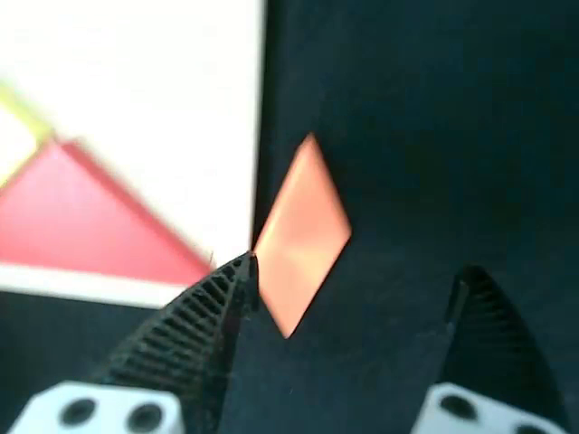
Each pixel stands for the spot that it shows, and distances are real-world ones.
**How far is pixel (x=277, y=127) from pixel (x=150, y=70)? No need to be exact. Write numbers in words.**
Four centimetres

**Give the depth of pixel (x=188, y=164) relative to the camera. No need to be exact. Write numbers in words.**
Thirteen centimetres

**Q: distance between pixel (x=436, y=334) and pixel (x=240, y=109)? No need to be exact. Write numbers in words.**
Eleven centimetres

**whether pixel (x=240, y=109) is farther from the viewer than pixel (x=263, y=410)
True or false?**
False

